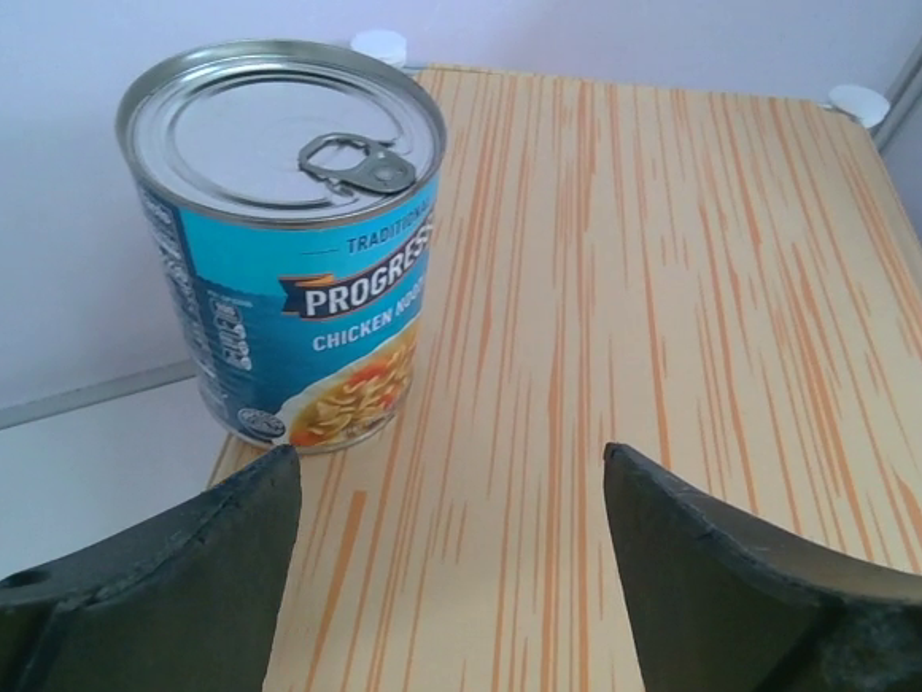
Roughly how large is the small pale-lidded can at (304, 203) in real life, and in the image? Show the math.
Physical size: about 13.3 cm
Edge pixels: (252, 41), (378, 429)
Size in the image = sqrt((378 - 252)^2 + (429 - 41)^2) = 408 px
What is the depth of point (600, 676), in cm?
18.8
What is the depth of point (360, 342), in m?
0.188
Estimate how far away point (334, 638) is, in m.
0.192
